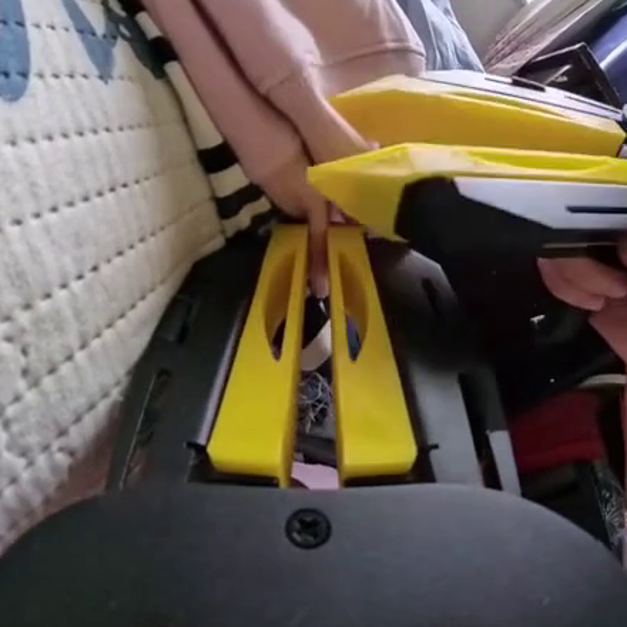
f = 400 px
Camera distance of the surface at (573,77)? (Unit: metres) 0.565
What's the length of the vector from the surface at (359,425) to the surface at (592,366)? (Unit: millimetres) 897
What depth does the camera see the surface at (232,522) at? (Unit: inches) 2.2
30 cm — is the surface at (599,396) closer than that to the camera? no
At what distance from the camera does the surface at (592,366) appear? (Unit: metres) 0.747
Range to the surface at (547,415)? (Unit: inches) 28.5
